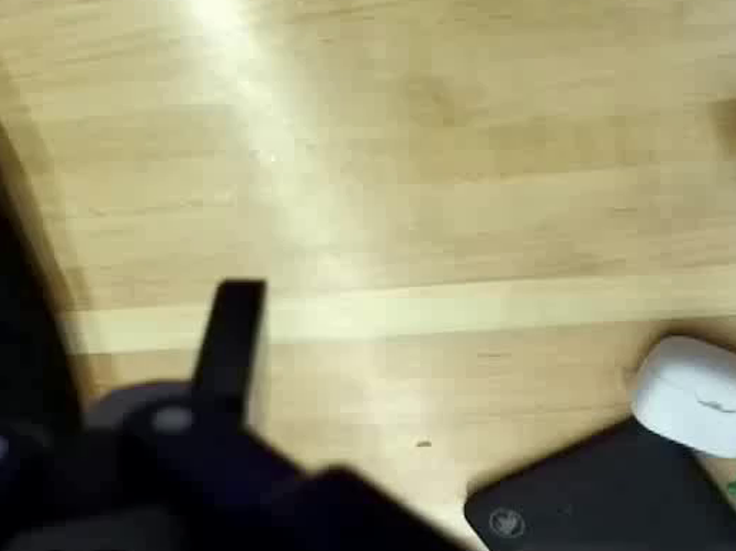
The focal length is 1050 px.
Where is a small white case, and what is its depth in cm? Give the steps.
Position in the image: (706, 396)
Edges: (684, 447), (730, 350)
Apparent span = √((730 - 684)² + (447 - 350)²) = 107 px
True span ≈ 4.9 cm
Depth = focal length · true span / apparent span = 1050 · 4.9 / 107 = 48.1 cm
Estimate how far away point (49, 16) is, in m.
0.476
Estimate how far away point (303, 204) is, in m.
0.496
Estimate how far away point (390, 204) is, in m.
0.488
